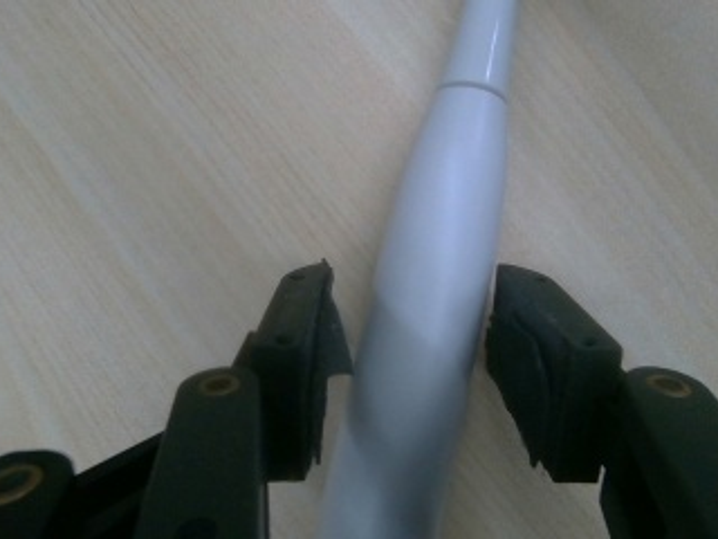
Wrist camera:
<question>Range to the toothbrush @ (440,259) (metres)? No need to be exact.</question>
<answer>0.11 m.</answer>
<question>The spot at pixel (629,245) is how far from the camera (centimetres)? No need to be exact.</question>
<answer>12 cm or so.</answer>
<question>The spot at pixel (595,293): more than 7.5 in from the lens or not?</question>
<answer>No</answer>
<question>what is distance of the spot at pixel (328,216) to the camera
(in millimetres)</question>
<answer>It's about 123 mm away.</answer>
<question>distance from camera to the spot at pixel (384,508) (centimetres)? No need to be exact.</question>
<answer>About 10 cm from the camera.</answer>
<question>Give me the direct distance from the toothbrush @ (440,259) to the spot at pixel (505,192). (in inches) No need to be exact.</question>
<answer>About 1 in, straight-line.</answer>
